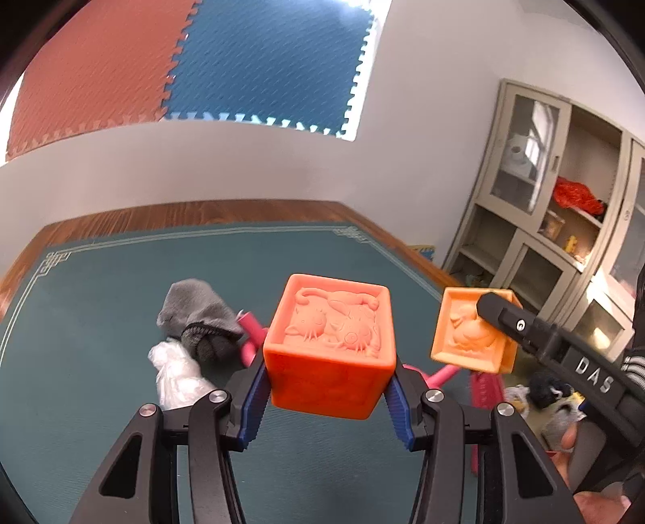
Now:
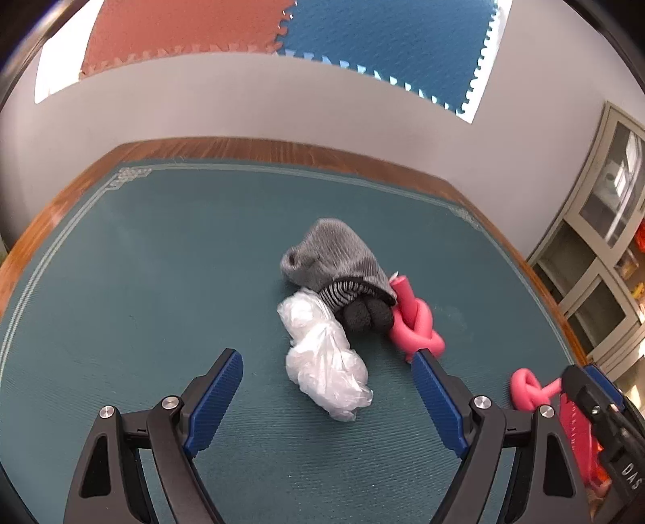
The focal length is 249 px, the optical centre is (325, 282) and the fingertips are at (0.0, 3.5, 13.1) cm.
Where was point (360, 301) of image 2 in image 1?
[205, 340]
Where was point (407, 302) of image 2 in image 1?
[254, 331]
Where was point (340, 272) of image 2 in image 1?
[189, 321]
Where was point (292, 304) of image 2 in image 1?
[155, 350]
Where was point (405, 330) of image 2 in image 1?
[249, 355]
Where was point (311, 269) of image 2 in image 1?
[171, 322]
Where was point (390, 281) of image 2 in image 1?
[237, 318]
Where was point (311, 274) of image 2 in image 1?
[172, 326]
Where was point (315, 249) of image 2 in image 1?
[171, 307]
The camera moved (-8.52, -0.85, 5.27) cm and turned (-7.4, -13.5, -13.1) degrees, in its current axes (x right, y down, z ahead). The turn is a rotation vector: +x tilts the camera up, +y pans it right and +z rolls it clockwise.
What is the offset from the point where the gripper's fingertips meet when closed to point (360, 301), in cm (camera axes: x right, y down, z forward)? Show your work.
Same point in image 1: (205, 340)
Lens distortion: too large to triangulate
Depth by eye ≈ 16.5 cm
Right of the camera = (x - centre x) × depth / focal length = (360 - 325) × 16.5 / 249 = 2.3 cm
Down from the camera = (y - centre y) × depth / focal length = (301 - 282) × 16.5 / 249 = 1.3 cm
From the fingertips = (right, down, depth) - fingertips = (2.3, 1.3, 16.5) - (0.0, 3.5, 13.1) = (2.3, -2.2, 3.4) cm
If I closed now, would that point be between the fingertips? no
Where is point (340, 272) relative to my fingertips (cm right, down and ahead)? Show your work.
Same point in image 1: (189, 321)
Lens distortion: too large to triangulate
Depth by eye ≈ 17.2 cm
Right of the camera = (x - centre x) × depth / focal length = (340 - 325) × 17.2 / 249 = 1.0 cm
Down from the camera = (y - centre y) × depth / focal length = (272 - 282) × 17.2 / 249 = -0.7 cm
From the fingertips = (right, down, depth) - fingertips = (1.0, -0.7, 17.2) - (0.0, 3.5, 13.1) = (1.0, -4.2, 4.1) cm
If I closed now, would that point be between the fingertips? no
